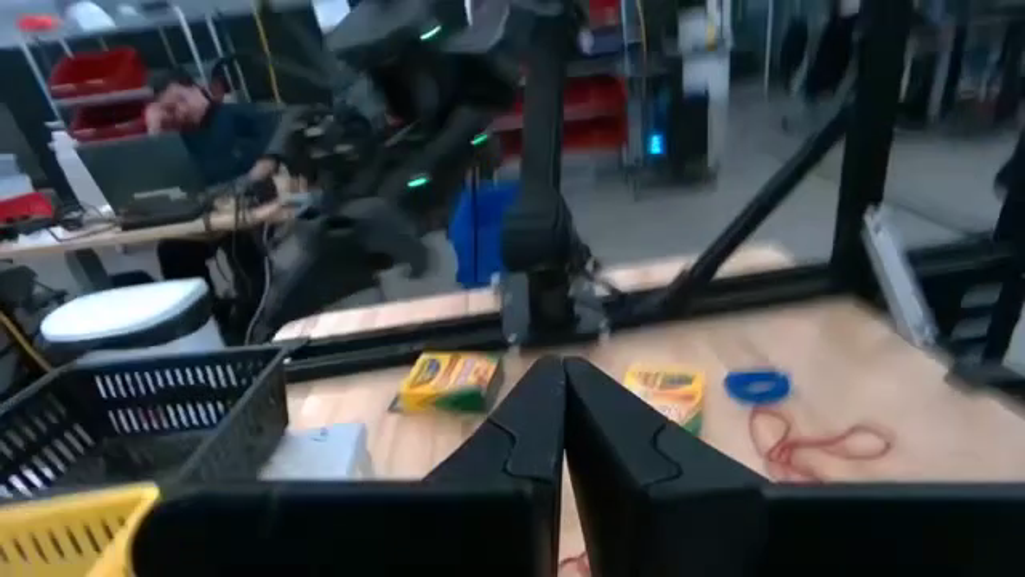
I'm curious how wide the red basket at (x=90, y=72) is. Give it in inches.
about 10.3 inches
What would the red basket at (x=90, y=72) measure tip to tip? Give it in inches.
about 25.2 inches
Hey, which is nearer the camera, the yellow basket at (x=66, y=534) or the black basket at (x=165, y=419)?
the yellow basket
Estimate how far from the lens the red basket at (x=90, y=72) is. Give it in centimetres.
about 349.1 centimetres
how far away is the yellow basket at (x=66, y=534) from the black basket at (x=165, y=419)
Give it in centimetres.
about 12.8 centimetres
